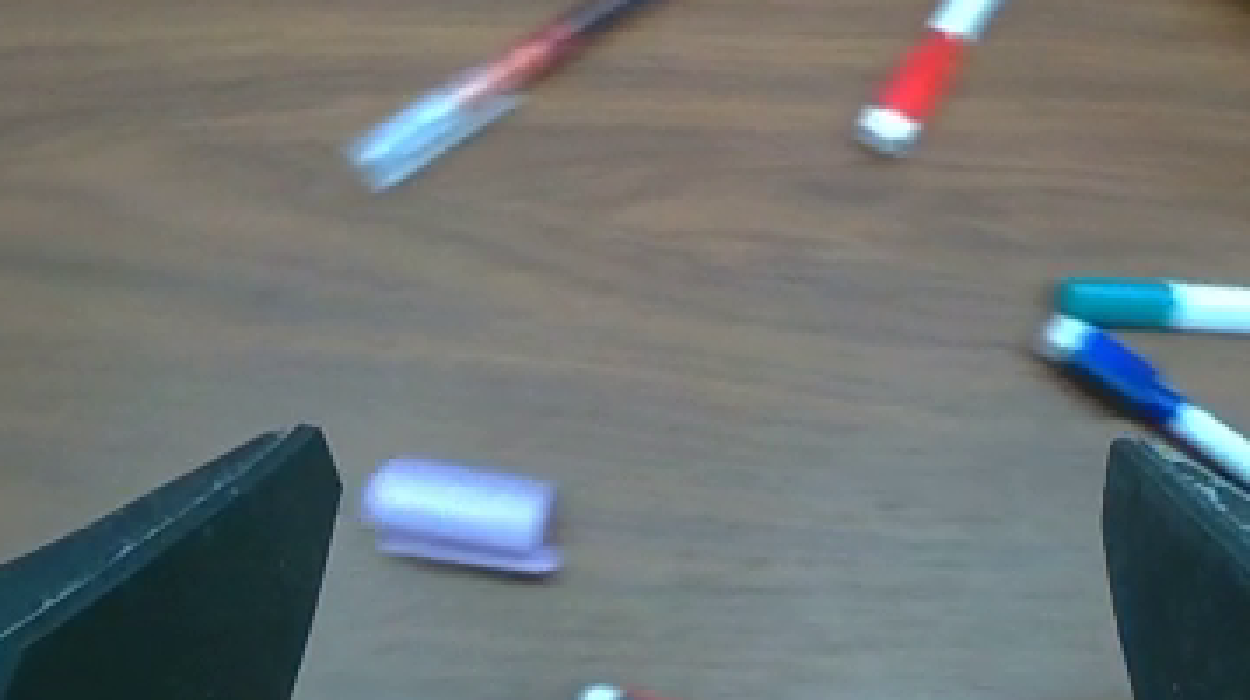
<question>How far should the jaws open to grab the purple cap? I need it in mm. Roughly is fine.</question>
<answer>~21 millimetres.</answer>
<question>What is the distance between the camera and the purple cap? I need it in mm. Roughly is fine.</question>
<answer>~306 millimetres.</answer>
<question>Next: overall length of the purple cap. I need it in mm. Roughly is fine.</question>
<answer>~42 millimetres.</answer>
